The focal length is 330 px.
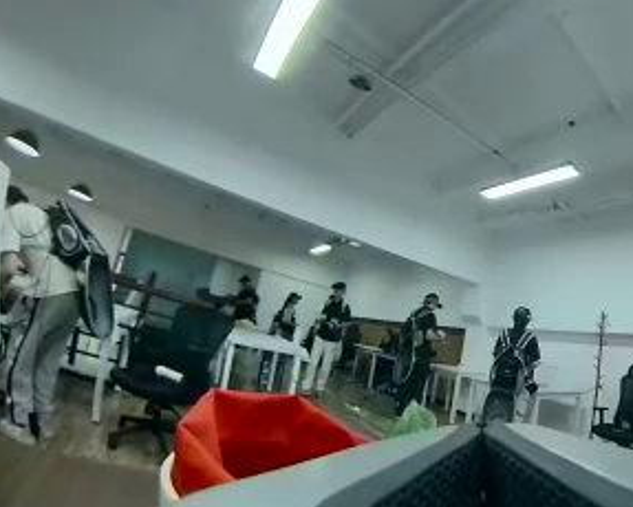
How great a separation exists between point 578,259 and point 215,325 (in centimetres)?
404.9

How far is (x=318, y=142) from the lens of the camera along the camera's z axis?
4.109 m

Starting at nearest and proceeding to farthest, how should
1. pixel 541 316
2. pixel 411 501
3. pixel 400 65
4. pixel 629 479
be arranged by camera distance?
pixel 629 479
pixel 411 501
pixel 400 65
pixel 541 316

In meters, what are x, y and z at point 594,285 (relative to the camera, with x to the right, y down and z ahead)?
(3.204, 0.394, 2.976)

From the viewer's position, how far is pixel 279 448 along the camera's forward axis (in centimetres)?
30.0

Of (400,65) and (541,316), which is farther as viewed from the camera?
(541,316)

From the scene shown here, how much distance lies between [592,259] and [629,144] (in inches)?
62.28

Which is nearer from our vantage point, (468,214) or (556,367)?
(556,367)

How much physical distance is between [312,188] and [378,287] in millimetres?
2451

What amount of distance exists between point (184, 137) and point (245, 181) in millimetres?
809

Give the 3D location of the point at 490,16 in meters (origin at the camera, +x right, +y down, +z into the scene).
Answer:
(1.133, -1.857, 1.989)

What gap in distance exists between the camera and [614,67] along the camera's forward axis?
5.775ft

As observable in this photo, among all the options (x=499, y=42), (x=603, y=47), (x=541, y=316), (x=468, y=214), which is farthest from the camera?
(x=468, y=214)

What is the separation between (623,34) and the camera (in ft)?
4.894

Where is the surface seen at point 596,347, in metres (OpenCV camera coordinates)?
(3.050, 1.128, 2.757)

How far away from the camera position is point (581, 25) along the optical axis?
5.434ft

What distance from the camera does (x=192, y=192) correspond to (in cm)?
534.5

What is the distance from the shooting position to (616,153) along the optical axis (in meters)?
2.347

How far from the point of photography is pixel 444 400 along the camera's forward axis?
13.847ft

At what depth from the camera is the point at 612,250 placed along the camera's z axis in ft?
9.407

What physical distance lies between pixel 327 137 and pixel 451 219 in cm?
208.3

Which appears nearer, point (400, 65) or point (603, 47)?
point (603, 47)
